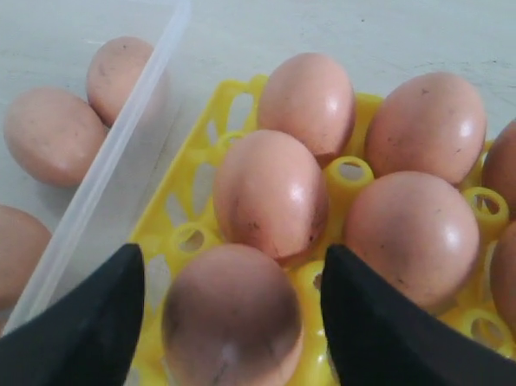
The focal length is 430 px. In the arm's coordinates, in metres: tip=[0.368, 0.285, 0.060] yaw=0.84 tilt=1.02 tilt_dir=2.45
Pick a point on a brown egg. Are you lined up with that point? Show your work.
Brown egg: at (231, 316)
Going straight down, the gripper lands at: (235, 273)
Offset right in the picture ~ 0.000 m
Offset up in the picture ~ -0.013 m
Picture right, in the arm's axes = (cos(yaw), sin(yaw)) = (cos(0.84), sin(0.84)) = (0.667, 0.745)
Picture up, in the arm's axes = (-sin(yaw), cos(yaw)) = (-0.745, 0.667)
Move = offset right * picture right + offset up * picture up = 0.000 * (0.667, 0.745) + (-0.013) * (-0.745, 0.667) = (0.010, -0.009) m
New position = tip + move = (0.368, 0.285) + (0.010, -0.009) = (0.378, 0.276) m
Distance to move = sqrt(0.010**2 + (-0.009)**2) = 0.013 m
Lined up (within 0.02 m)? 0.013 < 0.02, so yes
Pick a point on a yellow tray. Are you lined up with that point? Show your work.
Yellow tray: at (190, 239)
Going straight down, the gripper lands at: (235, 273)
Offset right in the picture ~ -0.016 m
Offset up in the picture ~ 0.021 m
Picture right, in the arm's axes = (cos(yaw), sin(yaw)) = (cos(0.84), sin(0.84)) = (0.667, 0.745)
Picture up, in the arm's axes = (-sin(yaw), cos(yaw)) = (-0.745, 0.667)
Move = offset right * picture right + offset up * picture up = -0.016 * (0.667, 0.745) + 0.021 * (-0.745, 0.667) = (-0.026, 0.002) m
New position = tip + move = (0.368, 0.285) + (-0.026, 0.002) = (0.342, 0.287) m
Distance to move = sqrt((-0.026)**2 + 0.002**2) = 0.026 m
Lined up (within 0.02 m)? 0.026 >= 0.02, so no
